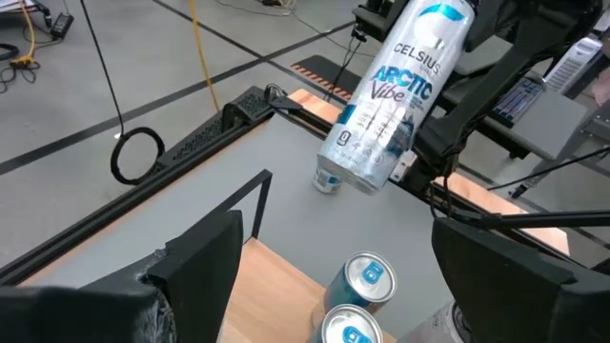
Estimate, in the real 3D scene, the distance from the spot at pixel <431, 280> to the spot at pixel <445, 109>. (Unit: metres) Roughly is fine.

0.68 m

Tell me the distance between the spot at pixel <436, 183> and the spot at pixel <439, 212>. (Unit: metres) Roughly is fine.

0.08 m

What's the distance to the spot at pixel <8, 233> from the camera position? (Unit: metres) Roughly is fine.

1.18 m

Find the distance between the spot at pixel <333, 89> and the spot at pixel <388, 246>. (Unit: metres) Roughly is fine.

2.23 m

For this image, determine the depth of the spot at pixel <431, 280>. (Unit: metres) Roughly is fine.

0.52 m

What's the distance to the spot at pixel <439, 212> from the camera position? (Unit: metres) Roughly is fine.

0.64 m

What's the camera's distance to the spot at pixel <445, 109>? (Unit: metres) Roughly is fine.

1.01 m

